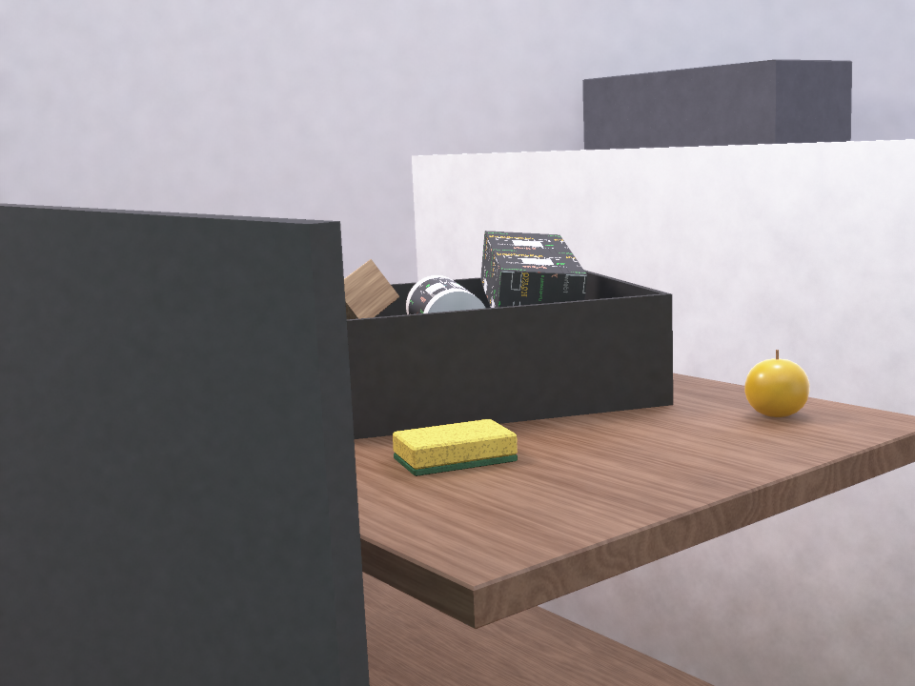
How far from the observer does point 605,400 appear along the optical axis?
3.813 ft

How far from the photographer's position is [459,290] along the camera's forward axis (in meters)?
1.147

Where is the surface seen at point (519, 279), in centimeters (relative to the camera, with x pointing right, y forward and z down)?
(6.6, 117.0, -6.7)

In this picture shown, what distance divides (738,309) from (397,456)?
837 millimetres

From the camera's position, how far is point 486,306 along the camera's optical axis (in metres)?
1.378

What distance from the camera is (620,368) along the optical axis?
1160 millimetres

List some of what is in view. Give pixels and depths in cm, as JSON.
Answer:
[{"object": "box", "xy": [530, 270], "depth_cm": 117.4}]

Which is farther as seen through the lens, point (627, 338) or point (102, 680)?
point (627, 338)

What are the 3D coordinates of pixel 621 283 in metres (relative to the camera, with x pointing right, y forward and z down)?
(0.190, 1.273, -0.069)

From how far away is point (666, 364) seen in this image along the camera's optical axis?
117.3 cm

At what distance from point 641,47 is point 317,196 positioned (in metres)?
1.365

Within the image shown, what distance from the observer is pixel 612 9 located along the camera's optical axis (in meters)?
4.101

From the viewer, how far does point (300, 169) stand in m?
4.337

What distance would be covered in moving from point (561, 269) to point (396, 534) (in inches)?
17.85

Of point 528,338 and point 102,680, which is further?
point 528,338

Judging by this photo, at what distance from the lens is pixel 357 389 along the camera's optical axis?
1094 millimetres

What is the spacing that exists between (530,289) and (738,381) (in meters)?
0.644

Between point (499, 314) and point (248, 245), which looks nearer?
point (248, 245)
